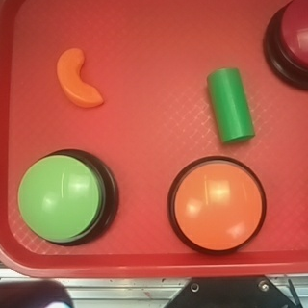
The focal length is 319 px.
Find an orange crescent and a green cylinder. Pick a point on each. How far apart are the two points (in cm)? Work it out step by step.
Orange crescent: at (78, 80), depth ≈ 31.2 cm
Green cylinder: at (230, 105), depth ≈ 29.3 cm
Gap across the image ≈ 15.2 cm
Depth gap = 31.2 − 29.3 = 1.9 cm
Total distance = √(gap across the image² + depth gap²) = √(15.2² + 1.9²) = 15.3 cm
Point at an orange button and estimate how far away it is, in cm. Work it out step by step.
Location: (216, 202)
Opposite edges: (168, 204), (265, 204)
Apparent size = 265 − 168 = 97 px
True size ≈ 8.4 cm
Distance = focal length × true size ÷ apparent size = 319 × 8.4 ÷ 97 = 27.6 cm
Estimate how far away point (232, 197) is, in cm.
27.1
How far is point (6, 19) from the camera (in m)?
0.315
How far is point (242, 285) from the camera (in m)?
0.288
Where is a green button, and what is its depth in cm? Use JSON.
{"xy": [63, 196], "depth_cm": 27.7}
